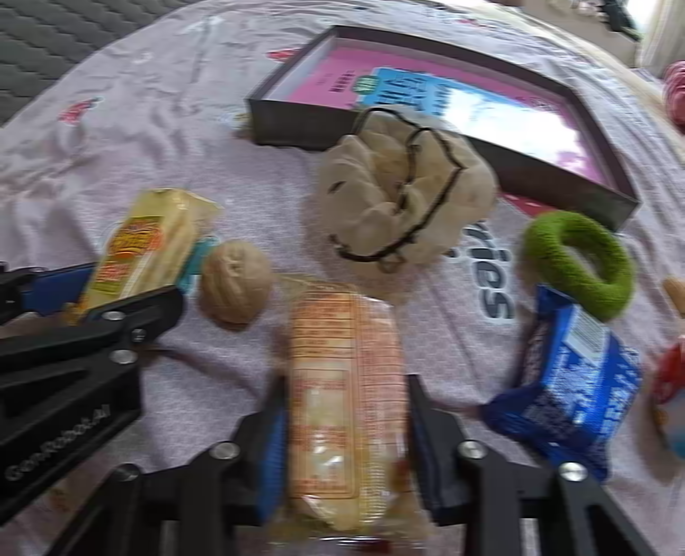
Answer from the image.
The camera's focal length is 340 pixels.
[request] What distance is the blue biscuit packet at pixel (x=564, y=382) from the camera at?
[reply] 4.1 inches
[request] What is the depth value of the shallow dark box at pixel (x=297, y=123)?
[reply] 8.5 inches
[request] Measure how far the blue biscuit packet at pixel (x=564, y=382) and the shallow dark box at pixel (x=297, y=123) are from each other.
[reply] 8.5 inches
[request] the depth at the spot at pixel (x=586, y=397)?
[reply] 3.9 inches
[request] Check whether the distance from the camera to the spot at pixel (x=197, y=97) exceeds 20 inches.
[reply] no
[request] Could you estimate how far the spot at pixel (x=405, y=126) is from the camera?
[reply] 6.8 inches
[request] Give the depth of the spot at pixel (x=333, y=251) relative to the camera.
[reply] 6.6 inches
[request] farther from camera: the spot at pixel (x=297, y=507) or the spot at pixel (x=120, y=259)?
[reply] the spot at pixel (x=120, y=259)
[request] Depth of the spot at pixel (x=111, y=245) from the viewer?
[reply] 5.2 inches
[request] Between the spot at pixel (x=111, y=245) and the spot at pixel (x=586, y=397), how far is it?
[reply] 8.3 inches
